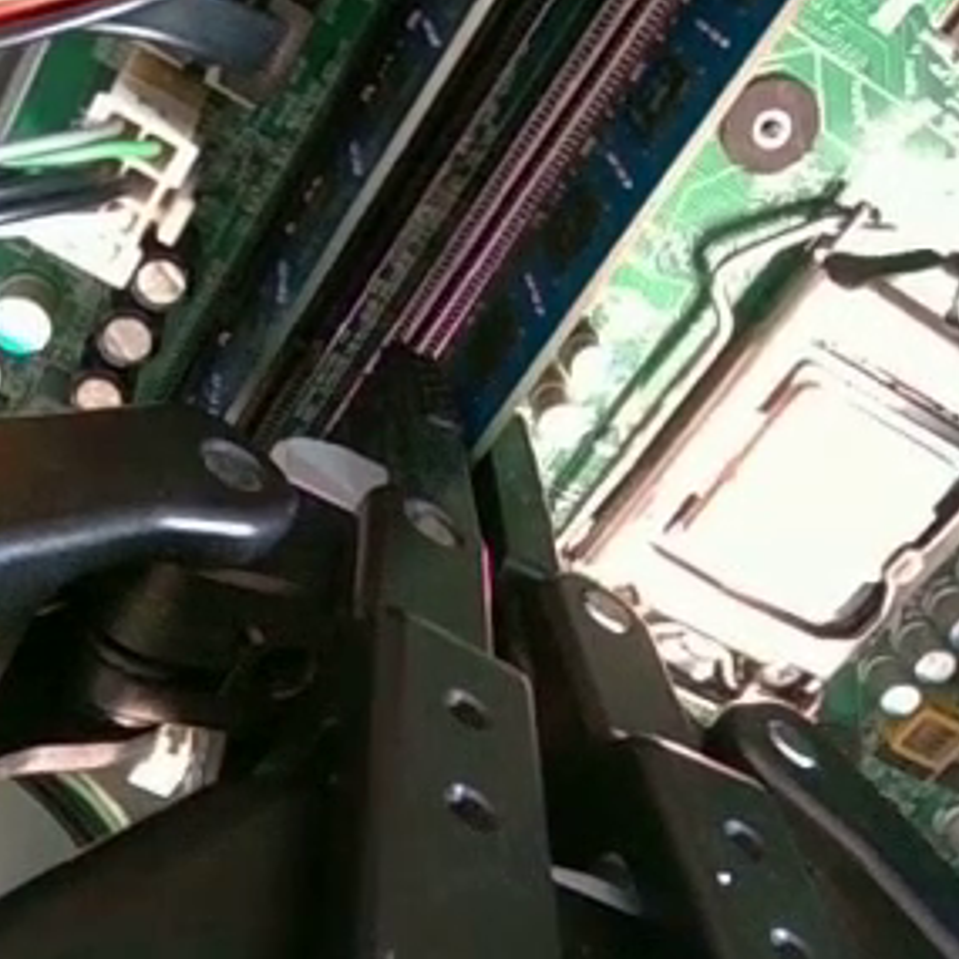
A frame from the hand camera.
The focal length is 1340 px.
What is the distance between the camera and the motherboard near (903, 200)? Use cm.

That's 16.7 centimeters.

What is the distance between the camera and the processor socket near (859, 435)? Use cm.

That's 18.0 centimeters.

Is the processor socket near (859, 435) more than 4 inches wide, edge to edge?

No

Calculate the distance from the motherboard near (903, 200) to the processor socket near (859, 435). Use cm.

About 3.2 centimeters.

